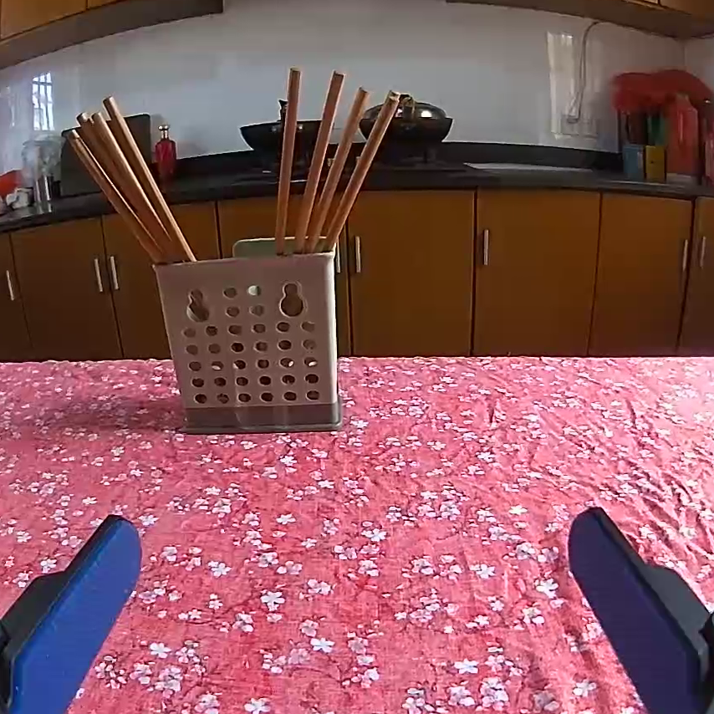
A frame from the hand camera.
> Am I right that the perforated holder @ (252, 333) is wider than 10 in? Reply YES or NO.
NO
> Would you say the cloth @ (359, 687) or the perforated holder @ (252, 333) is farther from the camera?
perforated holder
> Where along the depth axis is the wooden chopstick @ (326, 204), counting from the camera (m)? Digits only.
0.326
